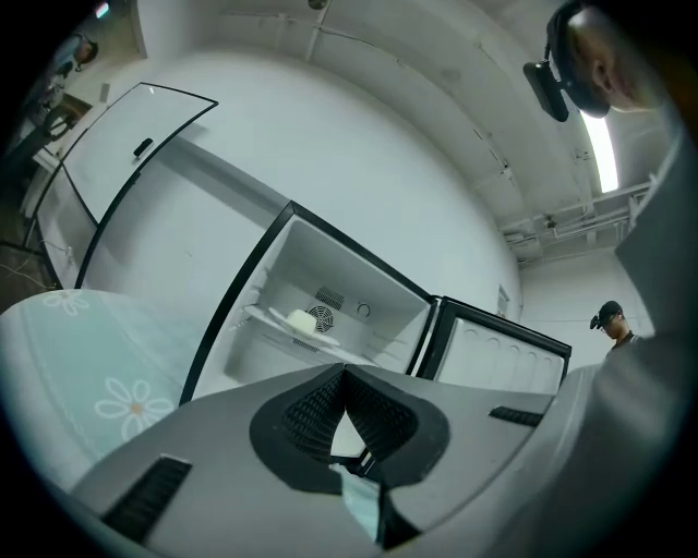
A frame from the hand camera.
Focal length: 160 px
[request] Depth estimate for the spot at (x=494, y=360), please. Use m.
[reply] 0.270 m, roughly.
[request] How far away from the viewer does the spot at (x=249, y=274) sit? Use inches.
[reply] Roughly 9.9 in from the viewpoint.
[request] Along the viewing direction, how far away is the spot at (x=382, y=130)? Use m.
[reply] It's 1.092 m away.
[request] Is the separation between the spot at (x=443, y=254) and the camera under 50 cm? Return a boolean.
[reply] False
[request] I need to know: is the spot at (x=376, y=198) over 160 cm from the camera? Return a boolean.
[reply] False
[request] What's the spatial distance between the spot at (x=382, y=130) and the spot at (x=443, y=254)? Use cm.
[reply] Straight line: 115.5 cm.
